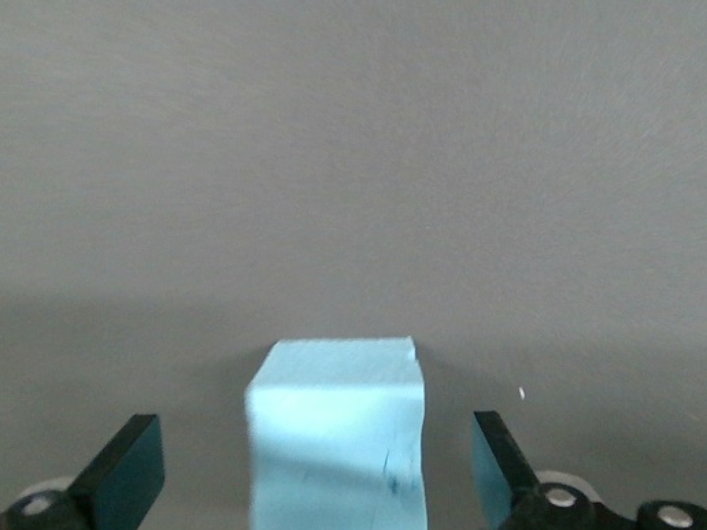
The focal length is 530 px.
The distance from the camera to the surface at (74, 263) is 23.9 cm.
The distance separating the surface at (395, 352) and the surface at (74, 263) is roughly 14.9 cm.
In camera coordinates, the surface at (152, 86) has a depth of 23.0 cm.
